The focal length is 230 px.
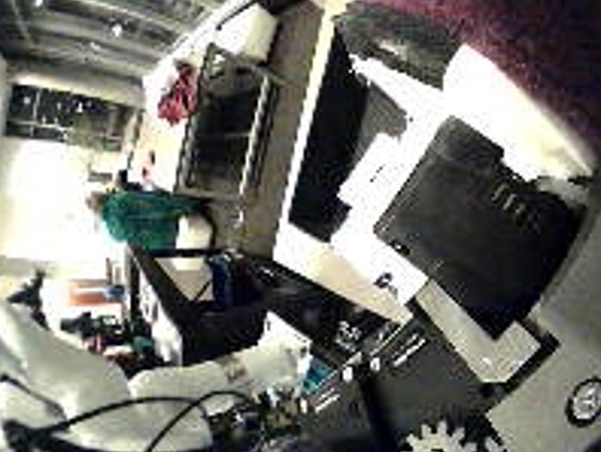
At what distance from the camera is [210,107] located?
2257 mm

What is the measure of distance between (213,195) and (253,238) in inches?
18.56

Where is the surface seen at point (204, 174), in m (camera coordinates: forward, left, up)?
(2.245, 1.009, 0.533)

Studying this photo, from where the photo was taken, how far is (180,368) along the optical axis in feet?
1.070

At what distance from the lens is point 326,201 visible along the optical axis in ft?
1.411

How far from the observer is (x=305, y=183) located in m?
0.378

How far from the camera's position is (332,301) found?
3.301 feet

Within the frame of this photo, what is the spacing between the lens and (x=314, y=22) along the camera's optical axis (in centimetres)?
132.5

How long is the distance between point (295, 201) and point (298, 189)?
21 mm

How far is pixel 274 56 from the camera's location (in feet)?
5.279

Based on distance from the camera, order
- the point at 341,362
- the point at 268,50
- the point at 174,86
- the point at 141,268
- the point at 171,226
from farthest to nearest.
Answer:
the point at 171,226
the point at 268,50
the point at 174,86
the point at 141,268
the point at 341,362

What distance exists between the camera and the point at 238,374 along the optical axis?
1.212 ft

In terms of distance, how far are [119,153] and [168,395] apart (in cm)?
610.4

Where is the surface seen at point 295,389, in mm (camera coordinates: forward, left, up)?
(453, 8, -370)

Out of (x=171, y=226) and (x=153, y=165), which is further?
(x=171, y=226)

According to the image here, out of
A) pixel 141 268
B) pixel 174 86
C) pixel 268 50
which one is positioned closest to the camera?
pixel 141 268

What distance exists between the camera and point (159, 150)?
59.04 inches

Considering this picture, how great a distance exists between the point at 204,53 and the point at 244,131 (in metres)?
0.699

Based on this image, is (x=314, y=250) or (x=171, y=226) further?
(x=171, y=226)

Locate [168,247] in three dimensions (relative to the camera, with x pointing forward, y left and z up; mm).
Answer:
(1900, 1200, -213)

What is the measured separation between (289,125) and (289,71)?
0.475 m

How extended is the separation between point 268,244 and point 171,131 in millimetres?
1028

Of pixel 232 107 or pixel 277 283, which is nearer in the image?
pixel 277 283
